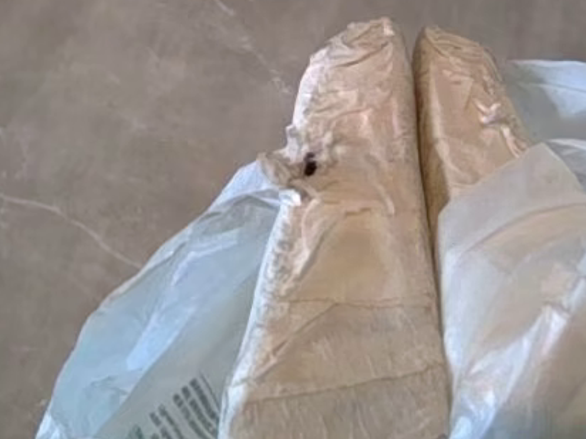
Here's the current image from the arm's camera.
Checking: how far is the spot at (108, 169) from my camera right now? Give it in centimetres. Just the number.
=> 75.2
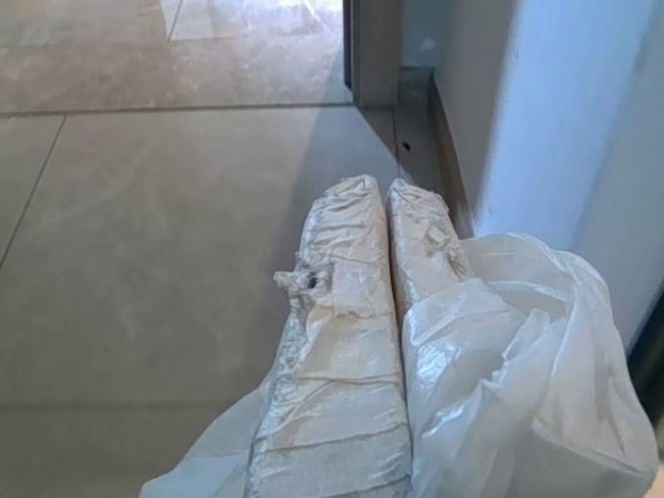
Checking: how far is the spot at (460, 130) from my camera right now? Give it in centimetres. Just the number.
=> 101.4
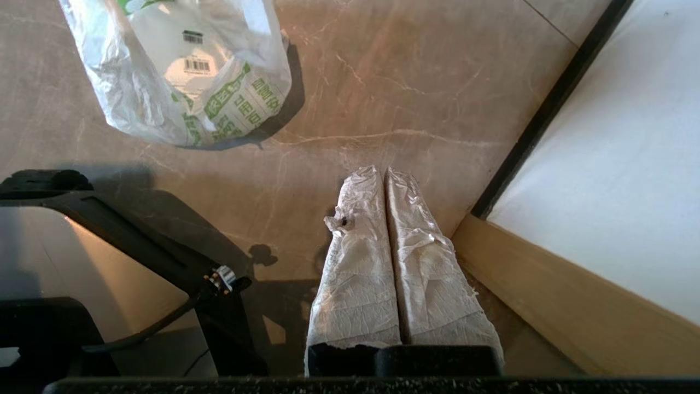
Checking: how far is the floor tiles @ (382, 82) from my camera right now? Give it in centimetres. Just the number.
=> 60.1
